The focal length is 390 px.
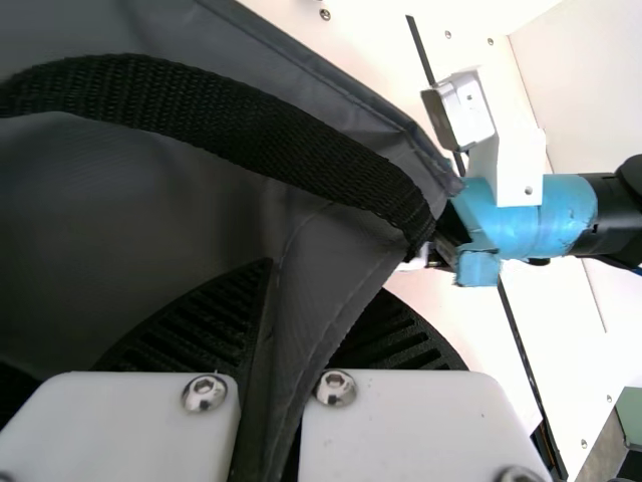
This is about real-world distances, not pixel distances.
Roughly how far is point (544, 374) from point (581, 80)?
1.619ft

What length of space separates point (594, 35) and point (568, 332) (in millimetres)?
490

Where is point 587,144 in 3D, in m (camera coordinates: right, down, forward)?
(0.466, -0.159, 0.678)

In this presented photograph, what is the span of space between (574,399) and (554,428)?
0.08 metres

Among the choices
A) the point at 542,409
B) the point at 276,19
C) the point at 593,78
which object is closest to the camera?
the point at 276,19

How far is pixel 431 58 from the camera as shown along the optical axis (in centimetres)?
55.8

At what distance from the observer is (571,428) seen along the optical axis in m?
0.57

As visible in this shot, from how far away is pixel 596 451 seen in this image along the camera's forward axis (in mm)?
608

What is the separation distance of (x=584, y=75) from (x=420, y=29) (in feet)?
1.07

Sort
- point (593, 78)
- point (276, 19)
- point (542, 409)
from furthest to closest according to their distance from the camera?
point (593, 78) > point (542, 409) > point (276, 19)

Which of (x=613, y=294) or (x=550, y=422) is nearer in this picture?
(x=550, y=422)

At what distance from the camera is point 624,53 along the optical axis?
0.62 meters

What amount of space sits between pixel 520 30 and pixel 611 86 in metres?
0.19

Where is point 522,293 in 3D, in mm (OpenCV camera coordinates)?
(293, 86, 567)

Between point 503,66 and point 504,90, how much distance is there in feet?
0.17

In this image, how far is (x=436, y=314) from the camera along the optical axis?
1.469 ft

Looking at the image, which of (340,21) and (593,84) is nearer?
(340,21)

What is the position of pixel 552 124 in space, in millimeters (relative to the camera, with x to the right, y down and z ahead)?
(425, -204, 713)

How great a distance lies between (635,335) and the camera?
27.22 inches

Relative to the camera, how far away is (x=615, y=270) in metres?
0.69

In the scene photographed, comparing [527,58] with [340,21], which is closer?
[340,21]

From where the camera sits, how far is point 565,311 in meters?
0.63

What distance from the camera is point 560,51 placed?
681 mm
